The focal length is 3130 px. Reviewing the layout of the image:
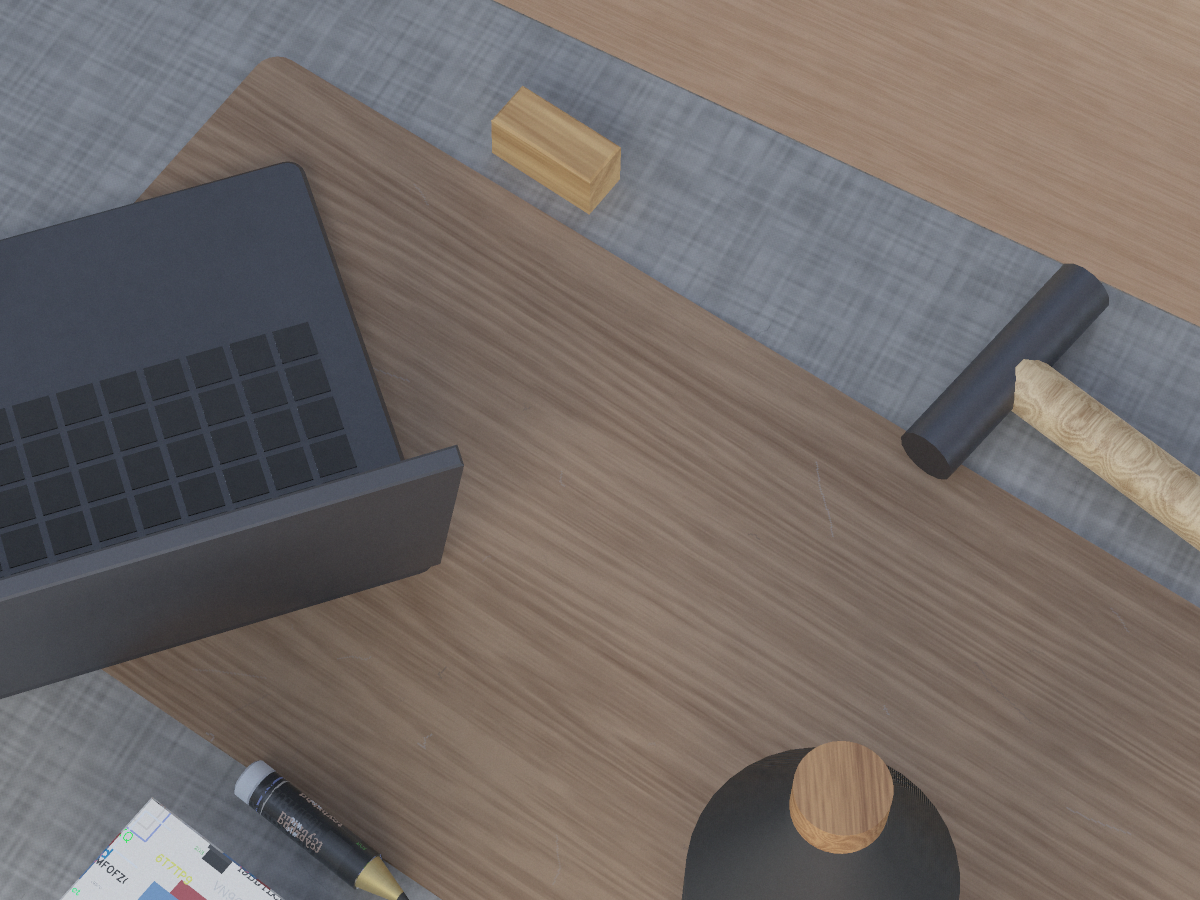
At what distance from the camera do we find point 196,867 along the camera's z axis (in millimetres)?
1035

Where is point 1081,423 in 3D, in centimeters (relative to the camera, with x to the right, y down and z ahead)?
(20.2, -1.1, 131.3)

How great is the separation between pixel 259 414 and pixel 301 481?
0.04 m

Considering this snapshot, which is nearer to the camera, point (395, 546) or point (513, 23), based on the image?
point (395, 546)

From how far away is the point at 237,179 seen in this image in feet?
4.52

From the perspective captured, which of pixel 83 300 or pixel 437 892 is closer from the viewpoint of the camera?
pixel 437 892

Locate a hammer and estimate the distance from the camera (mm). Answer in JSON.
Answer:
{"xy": [1054, 407], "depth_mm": 1317}

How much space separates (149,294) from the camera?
1.35 m

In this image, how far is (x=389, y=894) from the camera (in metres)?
1.23

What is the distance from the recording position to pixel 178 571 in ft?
3.74

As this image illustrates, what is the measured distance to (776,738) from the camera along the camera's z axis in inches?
50.14

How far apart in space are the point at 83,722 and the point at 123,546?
198 mm

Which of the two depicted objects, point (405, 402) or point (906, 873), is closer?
point (906, 873)

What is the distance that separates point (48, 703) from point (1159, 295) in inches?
35.73

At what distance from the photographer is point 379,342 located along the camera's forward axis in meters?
1.35

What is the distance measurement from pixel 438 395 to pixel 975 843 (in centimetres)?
29.8

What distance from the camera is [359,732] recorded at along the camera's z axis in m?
1.27

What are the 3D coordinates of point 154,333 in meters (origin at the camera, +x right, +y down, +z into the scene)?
(-0.191, -0.050, 1.341)

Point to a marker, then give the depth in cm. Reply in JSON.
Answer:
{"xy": [316, 831], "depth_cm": 123.5}
